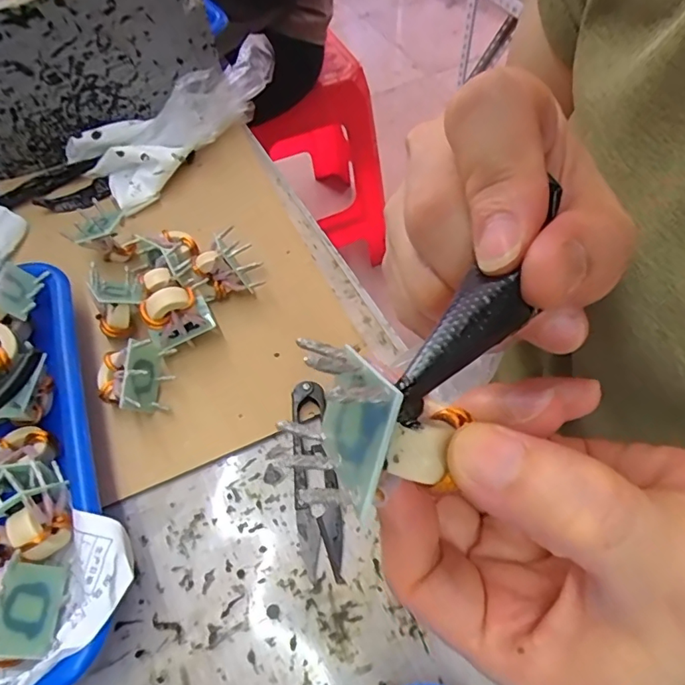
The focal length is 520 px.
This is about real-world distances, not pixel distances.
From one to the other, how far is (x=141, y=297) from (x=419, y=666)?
0.252m

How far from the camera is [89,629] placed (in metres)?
0.216

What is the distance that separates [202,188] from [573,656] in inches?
15.31

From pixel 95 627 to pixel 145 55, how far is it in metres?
0.384

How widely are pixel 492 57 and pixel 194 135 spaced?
118.1 cm

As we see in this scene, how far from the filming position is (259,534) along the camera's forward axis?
10.50 inches

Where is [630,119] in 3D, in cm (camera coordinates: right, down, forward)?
(10.5, -8.1, 18.8)

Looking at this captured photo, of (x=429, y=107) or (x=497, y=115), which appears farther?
(x=429, y=107)

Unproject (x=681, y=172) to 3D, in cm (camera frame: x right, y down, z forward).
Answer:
(11.7, -5.9, 17.9)

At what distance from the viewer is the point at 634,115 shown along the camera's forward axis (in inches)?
7.32

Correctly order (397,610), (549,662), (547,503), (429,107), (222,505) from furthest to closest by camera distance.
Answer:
1. (429,107)
2. (222,505)
3. (397,610)
4. (549,662)
5. (547,503)

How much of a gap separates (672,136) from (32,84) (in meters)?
0.409

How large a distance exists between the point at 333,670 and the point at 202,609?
0.068 m

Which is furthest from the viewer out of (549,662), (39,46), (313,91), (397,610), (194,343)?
(313,91)

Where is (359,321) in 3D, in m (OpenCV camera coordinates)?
(0.011, -0.014, 0.336)

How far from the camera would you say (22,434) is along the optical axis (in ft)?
0.923

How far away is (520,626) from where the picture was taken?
12.3cm

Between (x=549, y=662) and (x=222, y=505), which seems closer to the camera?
(x=549, y=662)

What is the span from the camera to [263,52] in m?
0.425

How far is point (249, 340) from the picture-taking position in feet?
1.083

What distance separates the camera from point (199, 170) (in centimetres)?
42.0

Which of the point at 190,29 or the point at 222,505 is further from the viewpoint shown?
the point at 190,29

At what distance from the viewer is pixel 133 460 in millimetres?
288
